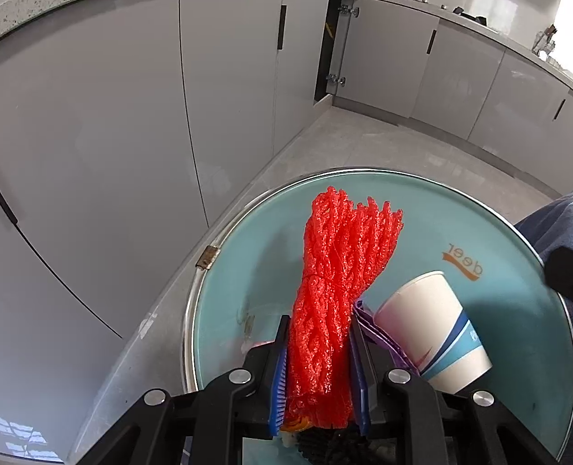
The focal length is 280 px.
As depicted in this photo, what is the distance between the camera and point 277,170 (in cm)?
111.6

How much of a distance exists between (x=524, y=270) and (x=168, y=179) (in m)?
0.610

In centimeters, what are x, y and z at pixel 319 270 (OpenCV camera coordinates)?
(1.3, 1.5, 11.2)

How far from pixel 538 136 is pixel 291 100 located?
1401mm

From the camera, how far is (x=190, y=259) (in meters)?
0.765

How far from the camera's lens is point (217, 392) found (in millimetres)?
66

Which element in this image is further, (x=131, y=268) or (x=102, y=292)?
(x=131, y=268)

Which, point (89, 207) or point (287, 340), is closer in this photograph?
point (287, 340)

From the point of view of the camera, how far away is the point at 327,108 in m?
1.529

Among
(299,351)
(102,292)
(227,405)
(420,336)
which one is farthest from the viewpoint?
(102,292)

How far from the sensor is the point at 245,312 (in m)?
0.171

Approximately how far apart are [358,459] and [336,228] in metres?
0.156

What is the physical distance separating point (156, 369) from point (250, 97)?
2.470 ft

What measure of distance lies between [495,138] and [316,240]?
1719 millimetres

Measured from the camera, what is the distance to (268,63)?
0.717 metres

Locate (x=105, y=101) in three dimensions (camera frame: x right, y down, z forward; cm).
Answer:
(-28.2, -20.4, 33.2)

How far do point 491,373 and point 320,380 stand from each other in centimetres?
16.5

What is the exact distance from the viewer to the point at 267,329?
0.609 feet

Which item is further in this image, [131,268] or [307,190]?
[131,268]

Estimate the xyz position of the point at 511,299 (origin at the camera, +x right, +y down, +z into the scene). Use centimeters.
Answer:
(16.1, 4.6, 15.1)

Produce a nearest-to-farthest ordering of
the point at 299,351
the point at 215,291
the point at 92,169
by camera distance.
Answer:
the point at 299,351, the point at 215,291, the point at 92,169

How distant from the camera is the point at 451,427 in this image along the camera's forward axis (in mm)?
52

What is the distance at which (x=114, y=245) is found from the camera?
18.44 inches
